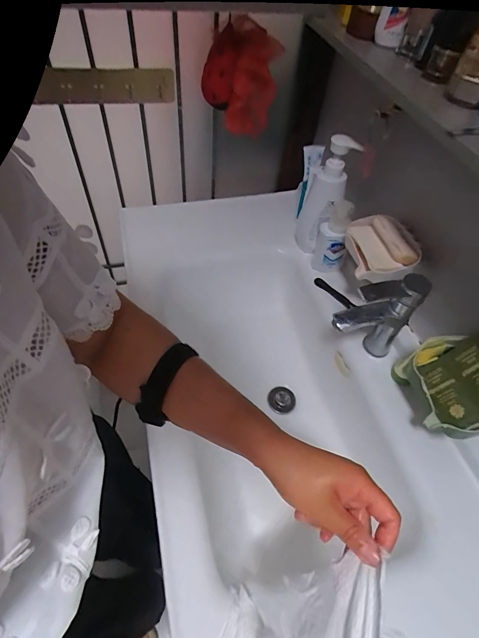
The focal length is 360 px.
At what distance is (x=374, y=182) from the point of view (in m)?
0.71

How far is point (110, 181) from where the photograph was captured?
2.630 feet

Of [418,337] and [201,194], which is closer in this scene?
[418,337]

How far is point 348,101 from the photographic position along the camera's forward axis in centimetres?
58.2

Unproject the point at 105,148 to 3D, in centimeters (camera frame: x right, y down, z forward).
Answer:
(-28.7, -36.5, 76.2)

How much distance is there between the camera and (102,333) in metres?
0.35

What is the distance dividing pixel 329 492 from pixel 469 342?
35.5cm

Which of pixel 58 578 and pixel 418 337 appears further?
pixel 418 337

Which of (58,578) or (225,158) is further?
(225,158)

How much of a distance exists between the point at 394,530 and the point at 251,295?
2.065 ft

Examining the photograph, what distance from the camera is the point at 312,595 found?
32.1 centimetres

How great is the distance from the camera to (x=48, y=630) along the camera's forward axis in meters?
0.27

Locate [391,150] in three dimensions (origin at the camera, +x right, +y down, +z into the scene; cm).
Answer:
(25.0, -27.8, 58.6)

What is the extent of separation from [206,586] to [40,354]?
0.38 meters

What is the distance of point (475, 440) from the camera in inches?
20.79

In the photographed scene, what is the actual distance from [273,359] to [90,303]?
0.55m

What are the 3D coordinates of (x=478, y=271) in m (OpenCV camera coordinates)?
(0.333, -0.066, 0.498)

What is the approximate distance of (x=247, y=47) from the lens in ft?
2.09

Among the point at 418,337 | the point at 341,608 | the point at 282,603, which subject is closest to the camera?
the point at 341,608

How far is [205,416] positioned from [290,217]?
0.61 metres

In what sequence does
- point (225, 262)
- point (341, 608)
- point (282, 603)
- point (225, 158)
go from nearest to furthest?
point (341, 608), point (282, 603), point (225, 158), point (225, 262)

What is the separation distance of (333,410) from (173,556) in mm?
369

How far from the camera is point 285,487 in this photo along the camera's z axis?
1.014ft
